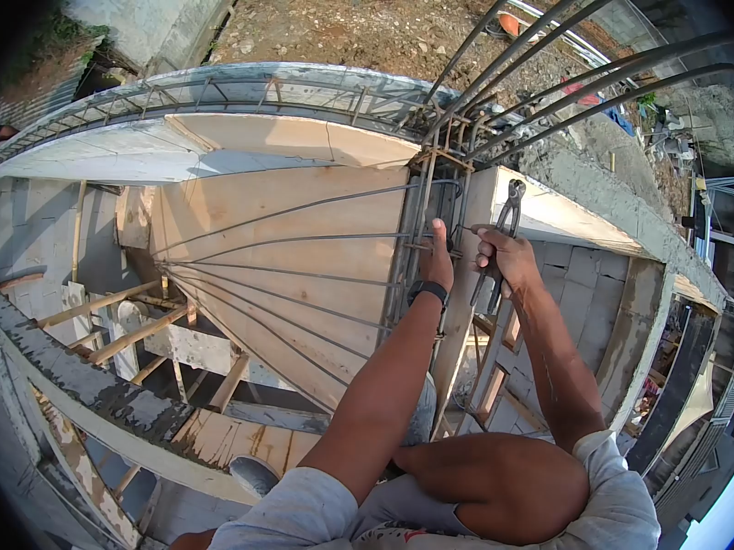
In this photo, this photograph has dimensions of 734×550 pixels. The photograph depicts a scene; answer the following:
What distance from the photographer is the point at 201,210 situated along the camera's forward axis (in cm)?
127.8

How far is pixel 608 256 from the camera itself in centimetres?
82.6

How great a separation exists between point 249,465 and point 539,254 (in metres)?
1.563

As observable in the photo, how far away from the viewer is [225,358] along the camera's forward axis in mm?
1704

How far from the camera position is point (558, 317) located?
0.323 m

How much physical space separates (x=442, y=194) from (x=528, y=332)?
371mm

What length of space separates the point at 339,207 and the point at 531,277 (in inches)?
20.62

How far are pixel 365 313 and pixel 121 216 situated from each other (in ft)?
10.563

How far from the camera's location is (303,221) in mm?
815

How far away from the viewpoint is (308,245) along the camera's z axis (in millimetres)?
793

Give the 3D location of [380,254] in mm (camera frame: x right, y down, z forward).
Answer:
(31, -48, 651)

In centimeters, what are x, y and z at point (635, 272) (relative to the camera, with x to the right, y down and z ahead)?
(98.1, -1.7, 68.2)

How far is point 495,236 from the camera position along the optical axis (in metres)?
0.384

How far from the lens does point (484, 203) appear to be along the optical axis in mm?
481

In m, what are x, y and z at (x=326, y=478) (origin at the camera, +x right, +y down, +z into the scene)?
(-0.041, 0.193, 0.215)

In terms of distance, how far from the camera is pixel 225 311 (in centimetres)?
112.6
